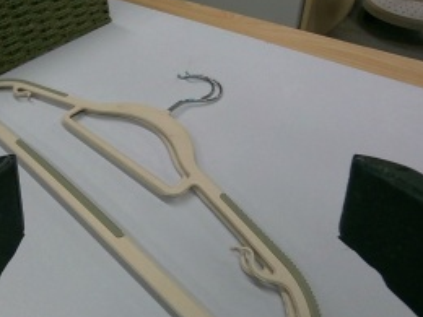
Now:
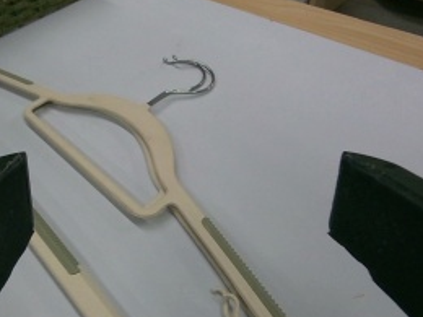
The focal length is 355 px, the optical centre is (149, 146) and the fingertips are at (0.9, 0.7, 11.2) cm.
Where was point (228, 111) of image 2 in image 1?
[236, 114]
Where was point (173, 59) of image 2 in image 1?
[185, 74]
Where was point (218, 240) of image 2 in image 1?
[235, 209]
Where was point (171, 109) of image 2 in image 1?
[188, 114]
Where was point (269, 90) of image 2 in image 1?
[269, 97]
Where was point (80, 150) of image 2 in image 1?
[113, 147]
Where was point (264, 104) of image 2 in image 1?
[265, 109]
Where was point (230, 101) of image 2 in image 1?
[237, 107]
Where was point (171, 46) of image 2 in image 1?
[183, 64]
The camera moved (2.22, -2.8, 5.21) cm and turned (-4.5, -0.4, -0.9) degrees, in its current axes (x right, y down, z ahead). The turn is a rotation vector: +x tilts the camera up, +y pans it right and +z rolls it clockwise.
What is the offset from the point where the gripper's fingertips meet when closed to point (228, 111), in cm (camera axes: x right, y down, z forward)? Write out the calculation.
Match in image 1: (236, 114)
Lens distortion: small
Without the rotation = (236, 114) rotated by (4.5, 0.4, 0.9) degrees = (240, 87)
Disparity in y = 87 - 111 = -24 px
Pixels from centre = 87 - 146 = -59 px
Depth = (focal length * move down - pixels from centre * move ahead) / disparity = (355 * (-2.8) - (-59) * 5.21) / (-24) = (-994 - (-307.39)) / (-24) = -686.61 / (-24) = 28.6 cm
Right of the camera = (x - centre x) * depth / focal length = (228 - 149) * 28.6 / 355 = 6.4 cm
Down from the camera = (y - centre y) * depth / focal length = (111 - 146) * 28.6 / 355 = -2.8 cm
From the fingertips = (right, down, depth) - fingertips = (6.4, -2.8, 28.6) - (0.9, 0.7, 11.2) = (5.5, -3.5, 17.4) cm
Would closing now pinch that exact spot? no
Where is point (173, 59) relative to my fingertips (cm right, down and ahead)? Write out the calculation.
Match in image 1: (185, 74)
Lens distortion: small
Without the rotation = (185, 74) rotated by (4.5, 0.4, 0.9) degrees = (190, 45)
Disparity in x = 190 - 173 = 17 px
Pixels from centre = 190 - 149 = 41 px
Depth = (focal length * move right - pixels from centre * move ahead) / disparity = (355 * 2.22 - 41 * 5.21) / 17 = (788.1 - 213.61) / 17 = 574.49 / 17 = 33.8 cm
Right of the camera = (x - centre x) * depth / focal length = (173 - 149) * 33.8 / 355 = 2.3 cm
Down from the camera = (y - centre y) * depth / focal length = (59 - 146) * 33.8 / 355 = -8.3 cm
From the fingertips = (right, down, depth) - fingertips = (2.3, -8.3, 33.8) - (0.9, 0.7, 11.2) = (1.4, -9.0, 22.6) cm
Would closing now pinch that exact spot? no
